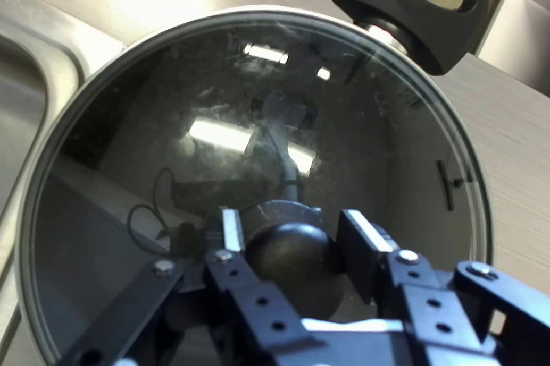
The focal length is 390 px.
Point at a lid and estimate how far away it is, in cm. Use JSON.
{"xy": [257, 108], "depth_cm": 22.3}
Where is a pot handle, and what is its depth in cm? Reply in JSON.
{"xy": [437, 32], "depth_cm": 20.5}
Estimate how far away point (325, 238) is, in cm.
16.4
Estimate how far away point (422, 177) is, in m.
0.22
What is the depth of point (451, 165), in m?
0.22
